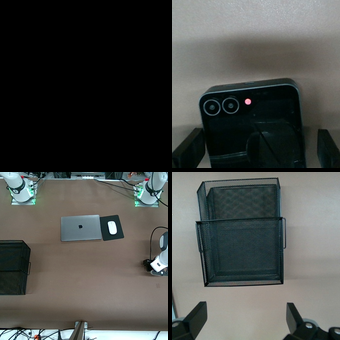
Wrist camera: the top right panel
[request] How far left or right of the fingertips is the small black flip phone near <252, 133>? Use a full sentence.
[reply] The left/right gap between the gripper fingers and the small black flip phone near <252, 133> measures 0.2 inches to the left.
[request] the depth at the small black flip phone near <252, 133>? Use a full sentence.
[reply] Measured from the camera, the small black flip phone near <252, 133> is 5.3 inches away.
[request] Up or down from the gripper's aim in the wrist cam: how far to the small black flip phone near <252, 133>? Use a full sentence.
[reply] The vertical component of the small black flip phone near <252, 133>'s offset from the gripper axis, in the wrist image, is 0.5 inches up.
